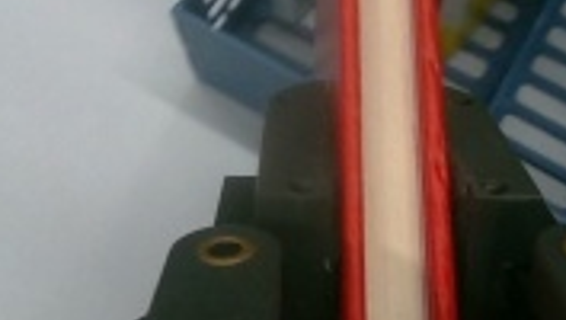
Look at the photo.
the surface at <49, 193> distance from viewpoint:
0.426 meters.
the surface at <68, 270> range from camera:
0.412 meters.
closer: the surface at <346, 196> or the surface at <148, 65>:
The surface at <346, 196>.
